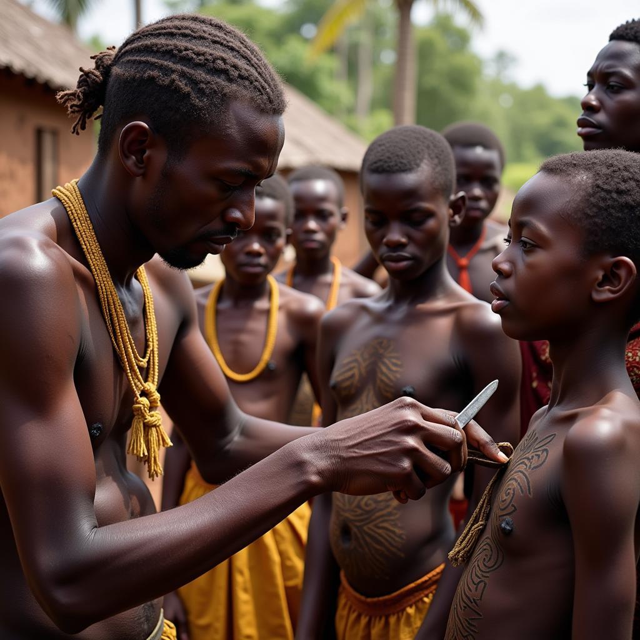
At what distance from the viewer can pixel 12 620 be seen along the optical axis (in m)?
2.10

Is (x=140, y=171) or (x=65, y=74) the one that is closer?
(x=140, y=171)

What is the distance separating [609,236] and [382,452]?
0.80 metres

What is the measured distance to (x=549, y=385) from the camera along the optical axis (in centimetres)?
315

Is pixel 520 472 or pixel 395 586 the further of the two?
pixel 395 586

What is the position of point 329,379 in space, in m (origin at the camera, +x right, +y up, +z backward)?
(0.04, -0.24, -3.28)

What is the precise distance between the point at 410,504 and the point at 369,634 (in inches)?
20.2

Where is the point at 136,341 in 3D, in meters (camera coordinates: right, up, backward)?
(-0.54, -0.06, -2.41)

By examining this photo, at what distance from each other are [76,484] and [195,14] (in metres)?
1.37

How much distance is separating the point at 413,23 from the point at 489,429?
14821 millimetres

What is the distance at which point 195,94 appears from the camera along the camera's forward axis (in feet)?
6.86

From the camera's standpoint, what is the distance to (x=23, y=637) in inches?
82.5

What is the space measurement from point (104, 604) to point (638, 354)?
63.9 inches

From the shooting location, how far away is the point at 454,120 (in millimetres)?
46844

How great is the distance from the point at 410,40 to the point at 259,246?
12.7 m

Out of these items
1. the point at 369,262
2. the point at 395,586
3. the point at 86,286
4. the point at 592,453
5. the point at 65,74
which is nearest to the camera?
the point at 592,453

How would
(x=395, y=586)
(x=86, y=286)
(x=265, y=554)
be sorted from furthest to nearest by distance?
1. (x=265, y=554)
2. (x=395, y=586)
3. (x=86, y=286)

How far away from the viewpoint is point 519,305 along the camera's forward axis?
214 centimetres

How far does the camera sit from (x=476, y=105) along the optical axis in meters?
50.0

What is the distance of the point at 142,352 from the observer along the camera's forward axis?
244 cm

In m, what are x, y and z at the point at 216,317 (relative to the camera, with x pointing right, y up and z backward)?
(-0.58, 0.01, -4.56)

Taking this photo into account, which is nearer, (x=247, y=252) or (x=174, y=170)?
(x=174, y=170)

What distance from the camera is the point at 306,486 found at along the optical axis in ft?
6.41
